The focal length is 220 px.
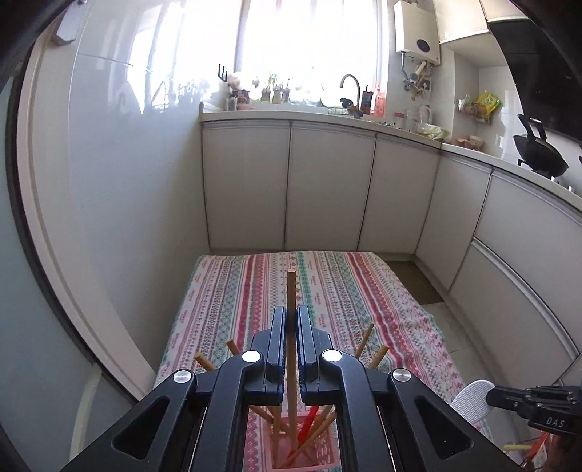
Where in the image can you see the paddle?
(473, 399)

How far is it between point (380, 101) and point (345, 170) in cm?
85.7

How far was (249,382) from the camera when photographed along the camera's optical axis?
7.0 cm

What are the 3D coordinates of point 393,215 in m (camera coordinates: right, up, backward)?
(0.540, 0.215, -1.106)

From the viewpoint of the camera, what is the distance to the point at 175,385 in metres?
0.06

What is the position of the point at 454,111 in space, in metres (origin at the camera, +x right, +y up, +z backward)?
(1.066, 0.948, -0.953)

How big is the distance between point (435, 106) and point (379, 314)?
1617 mm

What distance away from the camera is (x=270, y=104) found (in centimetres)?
126.1

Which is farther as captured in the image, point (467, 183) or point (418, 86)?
point (418, 86)

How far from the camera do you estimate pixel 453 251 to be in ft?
2.94

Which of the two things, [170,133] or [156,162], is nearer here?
[156,162]

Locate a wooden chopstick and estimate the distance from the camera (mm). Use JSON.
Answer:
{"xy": [291, 291], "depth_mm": 127}

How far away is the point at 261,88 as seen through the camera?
1205 millimetres

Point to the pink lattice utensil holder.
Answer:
(309,450)

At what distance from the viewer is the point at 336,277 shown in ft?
2.02

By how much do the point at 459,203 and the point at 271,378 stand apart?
1139mm

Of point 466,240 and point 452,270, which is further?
point 452,270

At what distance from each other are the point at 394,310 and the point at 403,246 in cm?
84.7

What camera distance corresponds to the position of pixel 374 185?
101.6 cm

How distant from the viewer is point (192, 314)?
18.00 inches
